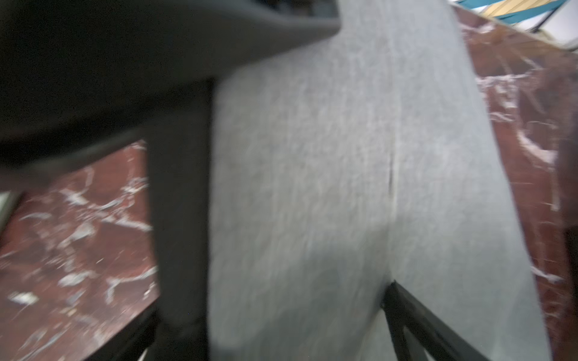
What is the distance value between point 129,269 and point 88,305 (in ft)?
0.104

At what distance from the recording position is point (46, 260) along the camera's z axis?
0.147 metres

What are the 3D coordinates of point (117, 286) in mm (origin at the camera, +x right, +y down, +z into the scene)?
(-125, 76, 152)

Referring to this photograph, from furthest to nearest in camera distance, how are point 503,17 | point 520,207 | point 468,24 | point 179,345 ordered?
point 503,17 > point 468,24 > point 520,207 > point 179,345

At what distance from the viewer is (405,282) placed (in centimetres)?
10.8

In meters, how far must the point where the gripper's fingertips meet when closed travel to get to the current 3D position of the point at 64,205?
0.183

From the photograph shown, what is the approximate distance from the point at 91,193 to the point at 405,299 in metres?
0.219

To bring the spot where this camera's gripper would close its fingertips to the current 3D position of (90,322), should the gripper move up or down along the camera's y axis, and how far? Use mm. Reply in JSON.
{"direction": "down", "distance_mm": 46}

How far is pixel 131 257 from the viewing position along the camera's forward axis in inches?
6.19

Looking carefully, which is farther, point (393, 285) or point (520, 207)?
point (520, 207)

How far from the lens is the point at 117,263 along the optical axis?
0.155 meters

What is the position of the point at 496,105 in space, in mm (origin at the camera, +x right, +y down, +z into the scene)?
(295, -95, 281)

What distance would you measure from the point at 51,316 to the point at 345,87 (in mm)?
229

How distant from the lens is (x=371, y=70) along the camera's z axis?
0.072m

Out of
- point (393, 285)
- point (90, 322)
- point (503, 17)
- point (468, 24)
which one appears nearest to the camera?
point (393, 285)

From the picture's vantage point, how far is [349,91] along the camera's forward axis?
6.6cm

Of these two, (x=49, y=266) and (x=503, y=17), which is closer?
(x=49, y=266)

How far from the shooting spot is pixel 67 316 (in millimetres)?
143

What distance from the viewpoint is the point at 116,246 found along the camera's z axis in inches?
6.18

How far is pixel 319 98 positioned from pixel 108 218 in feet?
0.612

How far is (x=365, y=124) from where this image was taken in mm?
69

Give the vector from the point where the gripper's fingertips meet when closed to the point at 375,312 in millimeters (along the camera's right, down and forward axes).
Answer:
(42, 8, 0)

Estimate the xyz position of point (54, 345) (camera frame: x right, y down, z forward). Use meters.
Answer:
(-0.157, 0.107, 0.138)

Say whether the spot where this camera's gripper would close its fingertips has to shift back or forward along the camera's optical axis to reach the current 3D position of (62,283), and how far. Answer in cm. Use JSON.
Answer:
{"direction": "forward", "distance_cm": 5.1}

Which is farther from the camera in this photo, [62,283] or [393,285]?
[62,283]

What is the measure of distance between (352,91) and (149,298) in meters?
0.189

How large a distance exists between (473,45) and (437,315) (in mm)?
362
